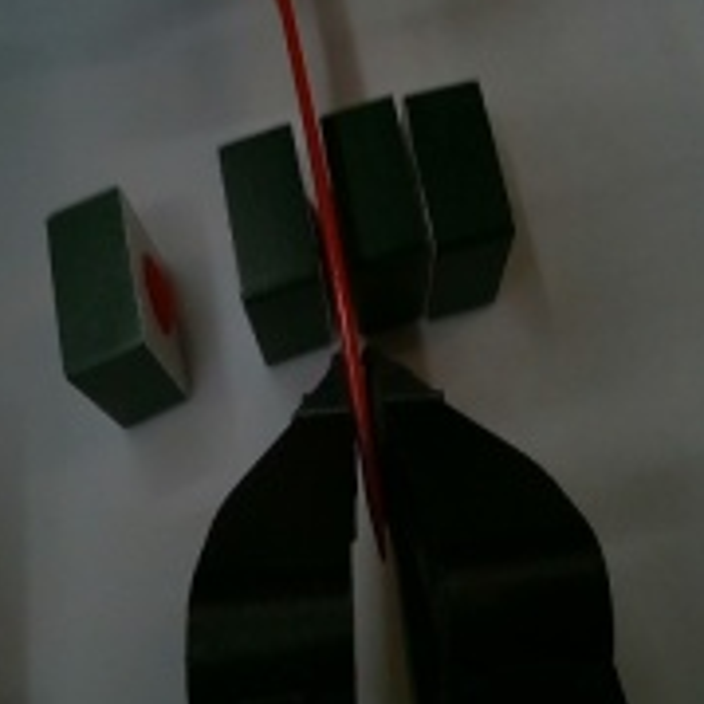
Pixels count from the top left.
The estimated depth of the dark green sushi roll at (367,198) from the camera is 14 centimeters.
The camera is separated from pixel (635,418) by 15 centimeters.
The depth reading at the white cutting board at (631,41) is 18 centimeters.
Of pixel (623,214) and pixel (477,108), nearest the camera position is pixel (477,108).
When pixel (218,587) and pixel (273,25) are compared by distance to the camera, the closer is pixel (218,587).
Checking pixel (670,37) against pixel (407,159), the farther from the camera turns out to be pixel (670,37).
